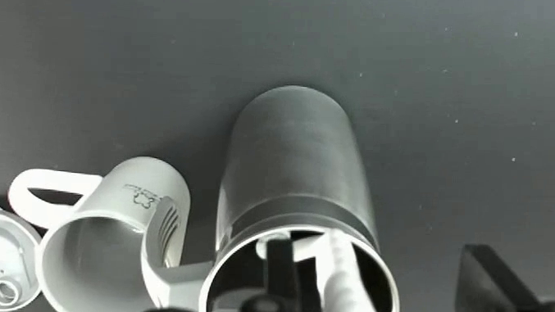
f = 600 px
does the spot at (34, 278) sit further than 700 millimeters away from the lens no
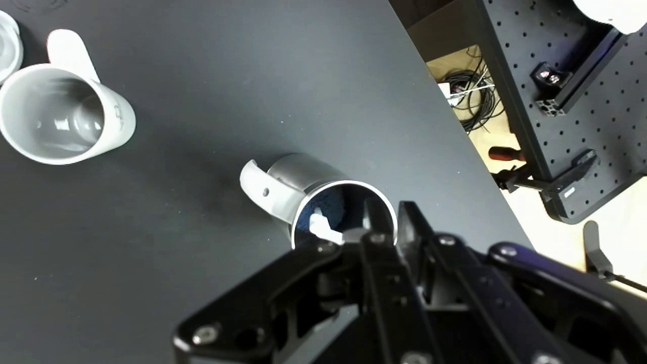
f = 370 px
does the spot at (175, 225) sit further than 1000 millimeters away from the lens no
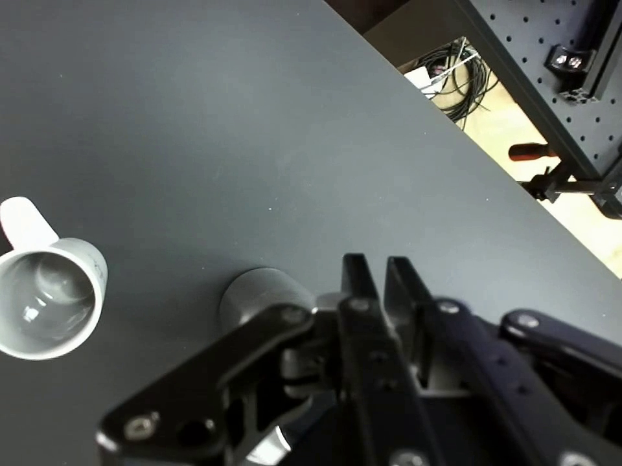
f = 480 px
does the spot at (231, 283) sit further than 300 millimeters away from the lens yes
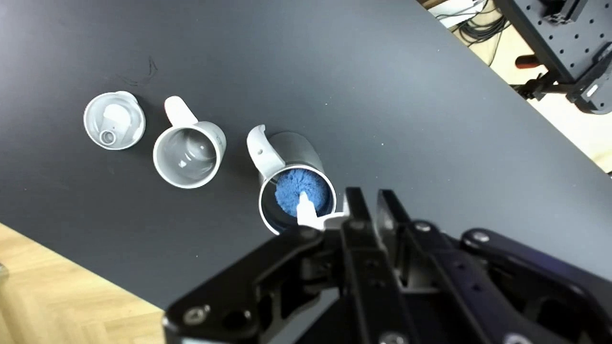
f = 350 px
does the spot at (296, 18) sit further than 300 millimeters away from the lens yes
